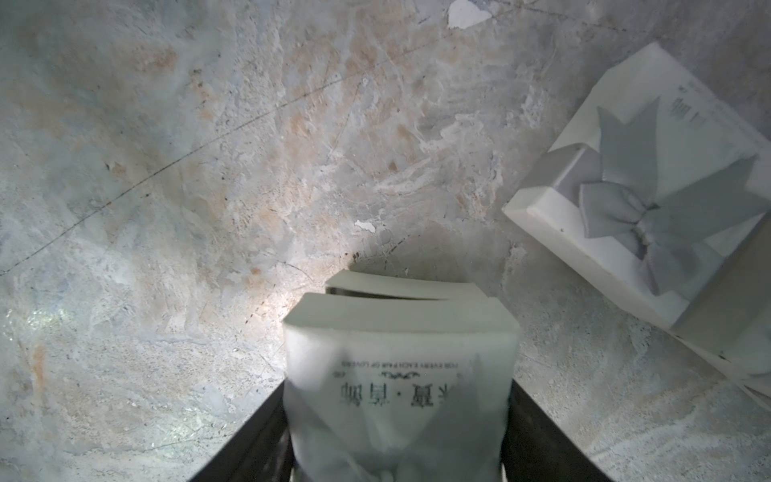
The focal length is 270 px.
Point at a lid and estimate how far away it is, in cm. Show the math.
Location: (396, 333)
Edge pixels: (287, 382), (509, 388)
Apparent size = sqrt((509 - 287)^2 + (388 - 382)^2) = 222 px
Physical size ≈ 6.7 cm
Distance = focal length * physical size / apparent size = 270 * 6.7 / 222 = 8.1 cm
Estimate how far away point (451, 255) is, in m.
0.149
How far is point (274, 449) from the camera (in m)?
0.079
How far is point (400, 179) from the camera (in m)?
0.147
